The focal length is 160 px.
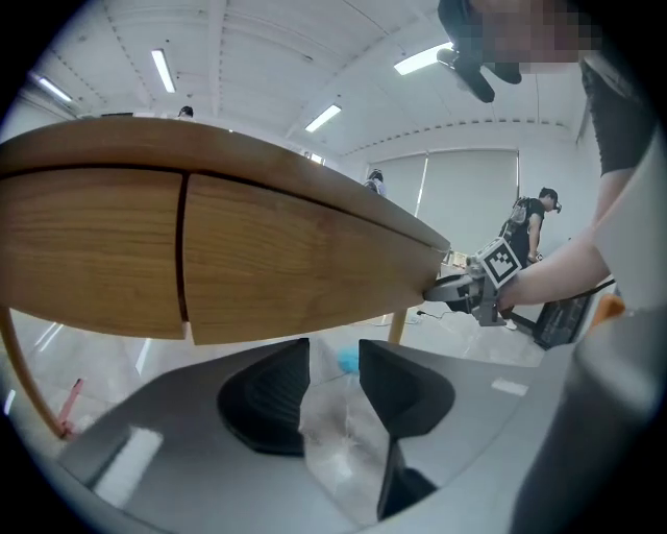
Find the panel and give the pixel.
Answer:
(83, 250)

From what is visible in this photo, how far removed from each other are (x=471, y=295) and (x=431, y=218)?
10.018ft

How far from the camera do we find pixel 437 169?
2.523 metres

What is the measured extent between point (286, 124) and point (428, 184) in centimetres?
374.0

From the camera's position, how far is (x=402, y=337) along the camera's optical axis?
2.441 ft

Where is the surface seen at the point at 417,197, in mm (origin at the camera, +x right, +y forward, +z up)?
(1757, 2894, 1358)

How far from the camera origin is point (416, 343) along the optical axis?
70.2 centimetres

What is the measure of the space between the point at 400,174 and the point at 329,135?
7.065 ft

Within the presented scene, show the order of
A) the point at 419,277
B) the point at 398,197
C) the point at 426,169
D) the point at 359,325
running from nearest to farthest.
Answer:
1. the point at 419,277
2. the point at 359,325
3. the point at 426,169
4. the point at 398,197

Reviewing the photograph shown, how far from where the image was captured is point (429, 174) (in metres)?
2.654

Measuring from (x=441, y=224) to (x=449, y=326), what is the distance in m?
2.244

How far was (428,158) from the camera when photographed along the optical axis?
264.2 cm

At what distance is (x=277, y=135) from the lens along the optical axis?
132.82 inches

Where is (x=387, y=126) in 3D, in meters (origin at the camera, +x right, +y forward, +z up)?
(1.190, 2.688, 2.975)

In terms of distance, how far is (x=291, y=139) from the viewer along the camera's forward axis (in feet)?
11.809

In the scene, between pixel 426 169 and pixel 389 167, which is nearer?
pixel 426 169

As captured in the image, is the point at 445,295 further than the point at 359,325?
No

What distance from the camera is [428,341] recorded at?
2.399 feet
